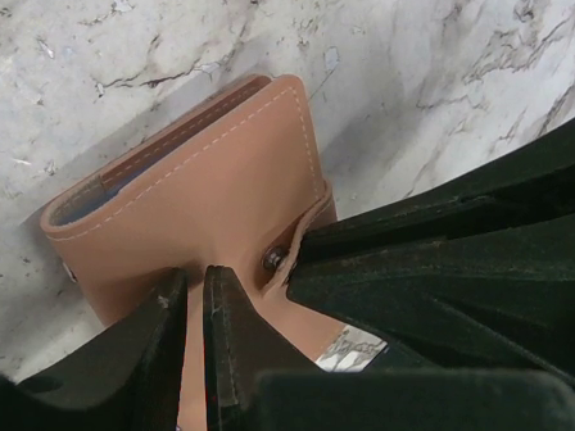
Depth check: which is nearer the camera, pixel <521, 231> or pixel <544, 44>?
Answer:
Comparing pixel <521, 231> and pixel <544, 44>, the smaller distance from the camera belongs to pixel <521, 231>.
Now determine: pixel <163, 218> or pixel <281, 325>, which is farther from the camera?
Answer:
Between pixel <281, 325> and pixel <163, 218>, the one that lies farther from the camera is pixel <281, 325>.
Can you tell if pixel <304, 59> is closer to the camera than pixel <412, 184>?
Answer:
Yes
In this picture, how far from the camera is pixel <538, 18>?
Answer:
Pixel <538, 18> lies at roughly 11 inches from the camera.
